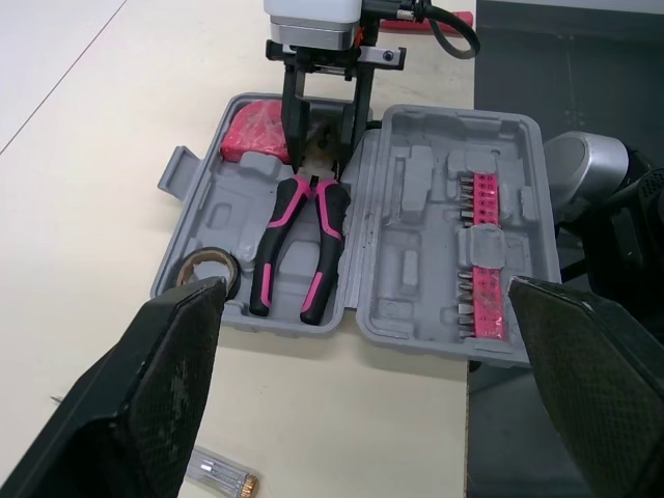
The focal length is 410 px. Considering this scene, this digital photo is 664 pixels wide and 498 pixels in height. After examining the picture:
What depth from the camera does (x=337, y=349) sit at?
0.249 m

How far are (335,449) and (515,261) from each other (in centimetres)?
16.2

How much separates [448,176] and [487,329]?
0.118 m

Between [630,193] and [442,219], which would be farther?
[630,193]

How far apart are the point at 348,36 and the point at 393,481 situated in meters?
0.228

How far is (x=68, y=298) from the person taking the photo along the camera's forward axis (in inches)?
10.56

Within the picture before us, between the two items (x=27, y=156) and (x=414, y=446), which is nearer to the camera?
(x=414, y=446)

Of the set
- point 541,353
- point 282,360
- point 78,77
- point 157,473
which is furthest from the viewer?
point 78,77

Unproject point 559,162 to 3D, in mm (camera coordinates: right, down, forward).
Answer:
(222, -87, 397)

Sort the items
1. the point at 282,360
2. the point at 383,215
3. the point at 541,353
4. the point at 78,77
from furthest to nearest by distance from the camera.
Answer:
the point at 78,77 → the point at 383,215 → the point at 282,360 → the point at 541,353

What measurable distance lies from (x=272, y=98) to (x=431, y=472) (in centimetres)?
29.2

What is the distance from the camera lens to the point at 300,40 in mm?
201

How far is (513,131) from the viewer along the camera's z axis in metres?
0.317

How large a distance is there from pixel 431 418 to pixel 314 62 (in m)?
0.220

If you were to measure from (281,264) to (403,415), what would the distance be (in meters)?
0.118

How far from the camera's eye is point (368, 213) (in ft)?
0.904

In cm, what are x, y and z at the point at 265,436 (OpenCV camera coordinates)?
(-3.8, 10.3, 22.6)

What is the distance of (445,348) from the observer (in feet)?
0.741

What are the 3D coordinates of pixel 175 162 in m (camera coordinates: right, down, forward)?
(-0.109, -0.061, 0.282)

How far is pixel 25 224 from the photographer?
300 millimetres

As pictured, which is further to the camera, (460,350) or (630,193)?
(630,193)

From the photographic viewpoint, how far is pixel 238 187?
0.981ft

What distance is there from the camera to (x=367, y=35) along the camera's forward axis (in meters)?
0.243
